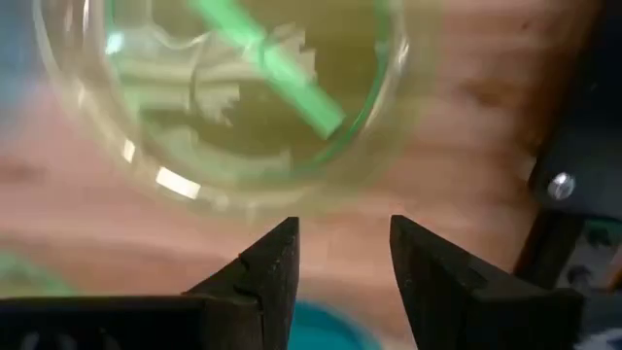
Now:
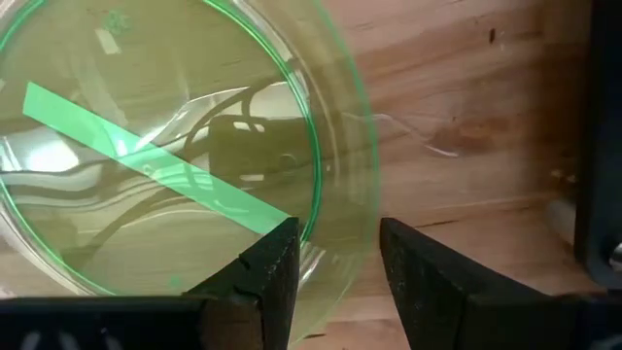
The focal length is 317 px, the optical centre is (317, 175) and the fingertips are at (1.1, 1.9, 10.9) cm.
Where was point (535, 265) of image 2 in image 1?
[495, 199]
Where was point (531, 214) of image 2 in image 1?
[503, 161]
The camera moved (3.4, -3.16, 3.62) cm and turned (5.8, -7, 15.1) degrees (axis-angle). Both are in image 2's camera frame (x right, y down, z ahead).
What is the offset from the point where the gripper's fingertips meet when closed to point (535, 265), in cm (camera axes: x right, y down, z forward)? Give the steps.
Same point in image 1: (495, 199)
Lens distortion: small
Without the rotation = (495, 199) rotated by (-5.8, 7, -15.1) degrees = (555, 178)
Shift in y = 178 - 265 = -87 px
Pixels from centre = 178 - 175 = 3 px
Depth = (focal length * move down - pixels from centre * move ahead) / shift = (317 * (-3.16) - 3 * 3.62) / (-87) = (-1001.72 - 10.86) / (-87) = -1012.58 / (-87) = 11.6 cm
Right of the camera = (x - centre x) * depth / focal length = (535 - 317) * 11.6 / 317 = 8.0 cm
Down from the camera = (y - centre y) * depth / focal length = (265 - 175) * 11.6 / 317 = 3.3 cm
From the fingertips = (right, down, depth) - fingertips = (8.0, 3.3, 11.6) - (1.1, 1.9, 10.9) = (6.9, 1.4, 0.7) cm
Between the fingers? no
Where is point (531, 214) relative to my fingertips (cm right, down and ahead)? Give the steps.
Same point in image 1: (503, 161)
Lens distortion: small
Without the rotation = (503, 161) rotated by (-5.8, 7, -15.1) degrees = (550, 136)
Shift in y = 136 - 214 = -78 px
Pixels from centre = 136 - 175 = -39 px
Depth = (focal length * move down - pixels from centre * move ahead) / shift = (317 * (-3.16) - (-39) * 3.62) / (-78) = (-1001.72 - (-141.18)) / (-78) = -860.54 / (-78) = 11.0 cm
Right of the camera = (x - centre x) * depth / focal length = (531 - 317) * 11.0 / 317 = 7.4 cm
Down from the camera = (y - centre y) * depth / focal length = (214 - 175) * 11.0 / 317 = 1.4 cm
From the fingertips = (right, down, depth) - fingertips = (7.4, 1.4, 11.0) - (1.1, 1.9, 10.9) = (6.3, -0.5, 0.1) cm
Between the fingers? no
